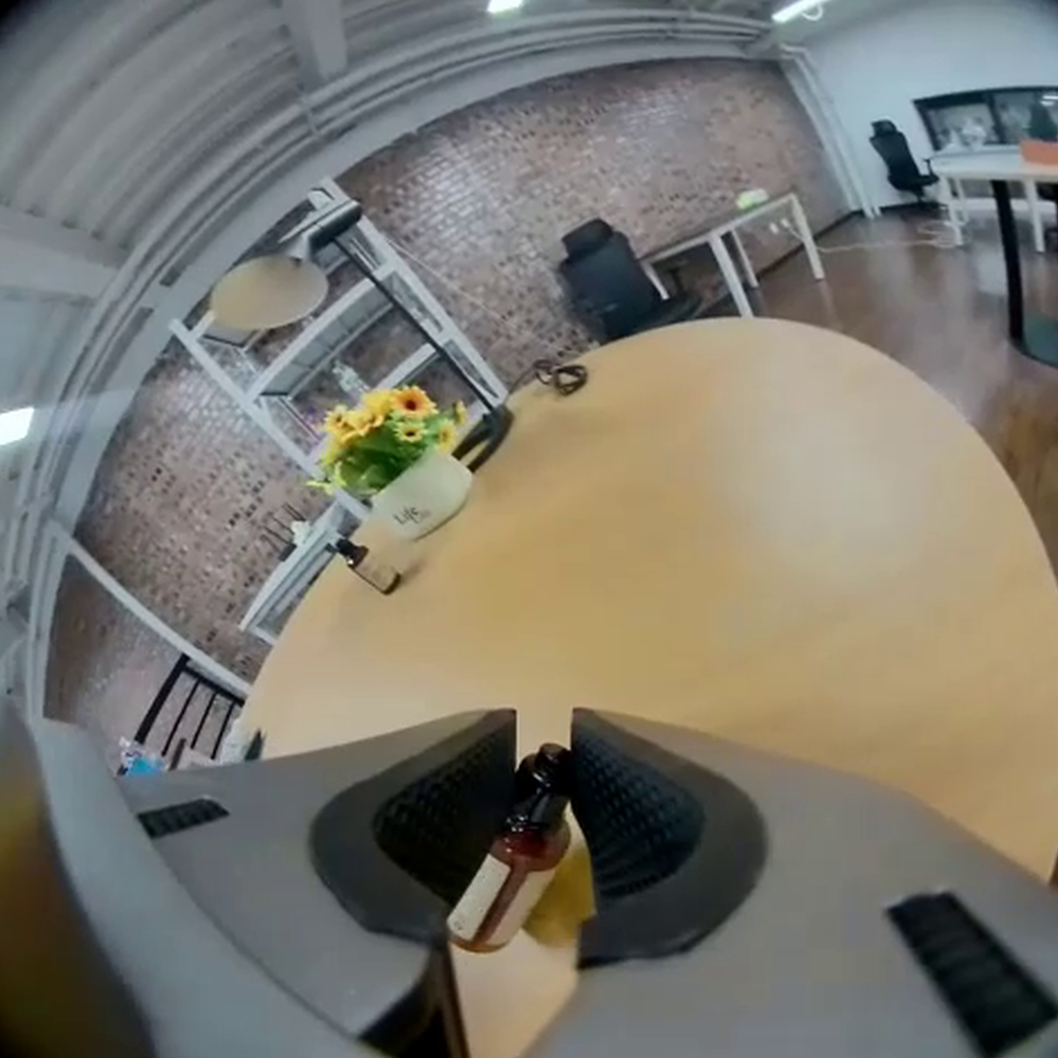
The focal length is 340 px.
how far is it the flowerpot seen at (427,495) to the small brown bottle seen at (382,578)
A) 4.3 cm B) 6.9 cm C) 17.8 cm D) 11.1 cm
D) 11.1 cm
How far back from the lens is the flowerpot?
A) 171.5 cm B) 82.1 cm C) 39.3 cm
C) 39.3 cm
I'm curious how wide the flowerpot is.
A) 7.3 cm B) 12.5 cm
A) 7.3 cm
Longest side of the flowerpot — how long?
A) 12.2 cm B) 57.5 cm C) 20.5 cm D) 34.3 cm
A) 12.2 cm
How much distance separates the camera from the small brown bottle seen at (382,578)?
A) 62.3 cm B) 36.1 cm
B) 36.1 cm
